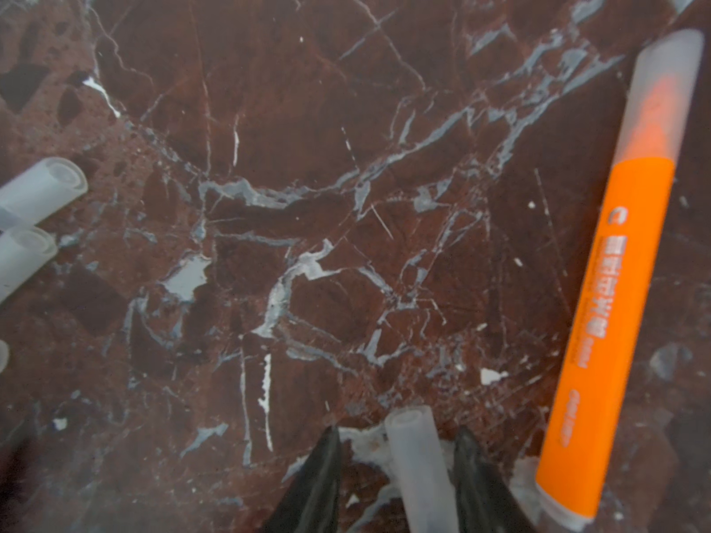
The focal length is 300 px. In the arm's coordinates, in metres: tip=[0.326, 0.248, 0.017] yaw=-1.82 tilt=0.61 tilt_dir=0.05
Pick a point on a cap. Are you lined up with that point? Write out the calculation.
Cap: pixel (417, 466)
Spot straight below the gripper: (391, 435)
Error right in the picture: about 0.008 m
Error up in the picture: about -0.008 m
Picture right, in the arm's axes = (cos(yaw), sin(yaw)) = (cos(-1.82), sin(-1.82)) = (-0.247, -0.969)
Picture up, in the arm's axes = (-sin(yaw), cos(yaw)) = (0.969, -0.247)
Move = error right * picture right + error up * picture up = 0.008 * (-0.247, -0.969) + (-0.008) * (0.969, -0.247) = (-0.010, -0.006) m
New position = tip + move = (0.326, 0.248) + (-0.010, -0.006) = (0.316, 0.242) m
Length of the move = sqrt((-0.010)^2 + (-0.006)^2) = 0.012 m
Lined up (within 0.02 m)? 0.012 < 0.02, so yes
